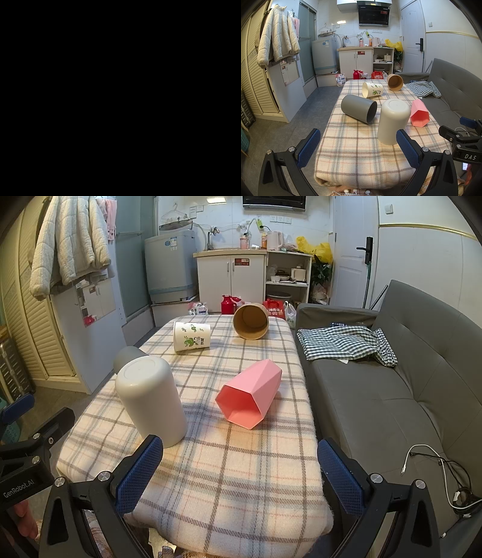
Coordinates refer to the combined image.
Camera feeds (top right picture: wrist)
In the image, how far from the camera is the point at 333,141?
230 millimetres

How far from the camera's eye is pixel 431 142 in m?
0.191

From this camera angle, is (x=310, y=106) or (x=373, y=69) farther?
(x=373, y=69)

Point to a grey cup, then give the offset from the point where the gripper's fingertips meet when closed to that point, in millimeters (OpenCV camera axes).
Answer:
[358, 110], offset (2, -14, 132)

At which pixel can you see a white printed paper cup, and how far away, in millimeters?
(372, 89), 388 millimeters

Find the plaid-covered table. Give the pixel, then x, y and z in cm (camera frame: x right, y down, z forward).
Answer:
(361,144), at (0.9, 10.7, 21.9)

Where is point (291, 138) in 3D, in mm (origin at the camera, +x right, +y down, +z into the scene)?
(-736, 392, 781)

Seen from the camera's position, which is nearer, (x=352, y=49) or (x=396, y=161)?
(x=396, y=161)

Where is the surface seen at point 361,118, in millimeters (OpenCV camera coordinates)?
(10, 45, 265)

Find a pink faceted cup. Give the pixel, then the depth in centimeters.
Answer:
(419, 114), 23.6 centimeters

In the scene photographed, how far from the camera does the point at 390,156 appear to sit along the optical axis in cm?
18.2

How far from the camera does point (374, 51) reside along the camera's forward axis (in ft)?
6.209

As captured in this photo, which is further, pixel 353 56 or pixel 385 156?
pixel 353 56

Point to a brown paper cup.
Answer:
(395, 82)

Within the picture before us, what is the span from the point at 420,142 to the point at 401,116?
128 mm

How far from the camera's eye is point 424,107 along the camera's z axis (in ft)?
0.777

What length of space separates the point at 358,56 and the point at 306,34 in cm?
124.4

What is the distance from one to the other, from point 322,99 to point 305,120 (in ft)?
1.862

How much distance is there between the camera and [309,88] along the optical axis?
165.4 cm

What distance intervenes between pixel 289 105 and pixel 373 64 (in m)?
1.846

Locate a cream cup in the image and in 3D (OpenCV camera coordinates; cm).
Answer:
(393, 120), at (7.0, 3.5, 17.2)

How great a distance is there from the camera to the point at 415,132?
23.2 centimetres

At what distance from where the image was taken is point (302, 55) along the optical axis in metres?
1.326
